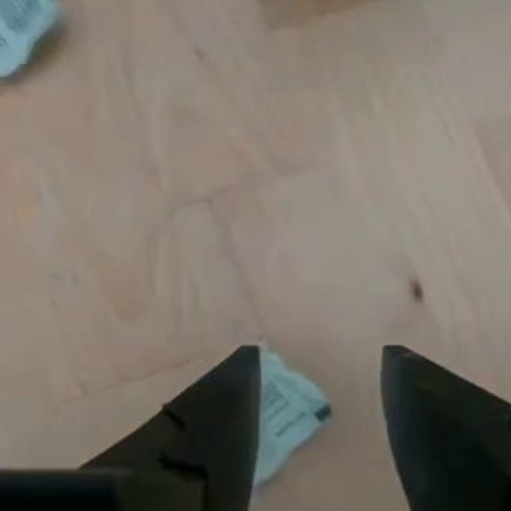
lateral offset of the sweetener packet at (283, 411) from the gripper fingers?
Answer: Left 0.007 m.
What is the depth value of the sweetener packet at (283, 411)?
Answer: Around 0.138 m.
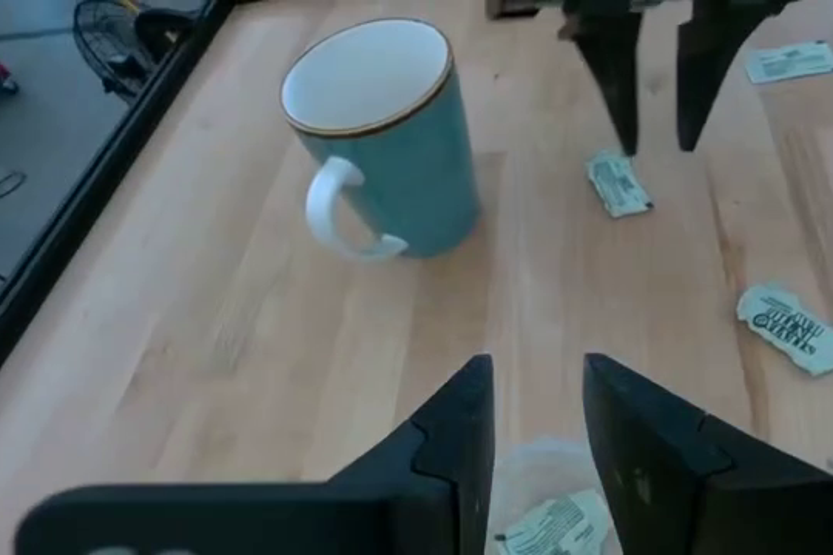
lateral offset of the mug from the gripper fingers?
Answer: Left 0.061 m.
What is the depth value of the mug?
Answer: Around 0.242 m.
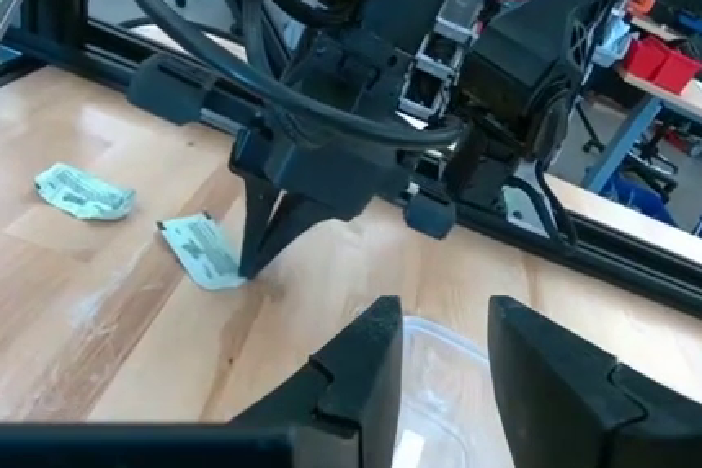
What is the depth value of the bin at (428, 395)?
Answer: Around 0.296 m.
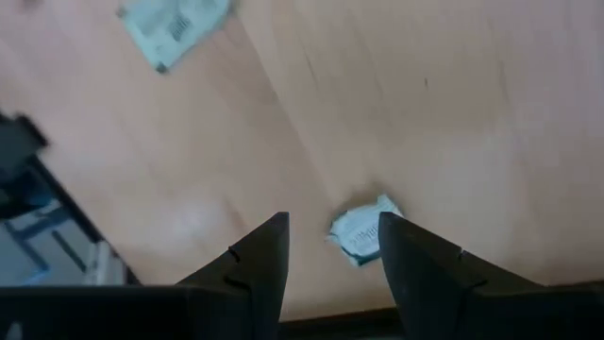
What is the depth value of the crumpled pale green packet?
Answer: Around 0.176 m.
